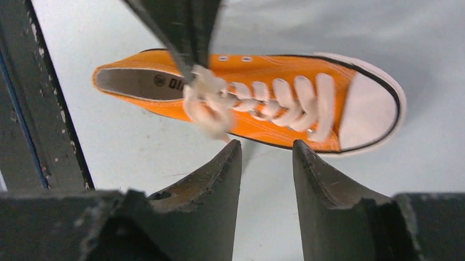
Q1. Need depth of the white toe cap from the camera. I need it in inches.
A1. 8.1 inches.

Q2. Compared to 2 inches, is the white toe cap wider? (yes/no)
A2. No.

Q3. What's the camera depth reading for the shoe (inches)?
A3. 7.7 inches.

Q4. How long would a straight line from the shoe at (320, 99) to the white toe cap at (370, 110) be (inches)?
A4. 1.6 inches.

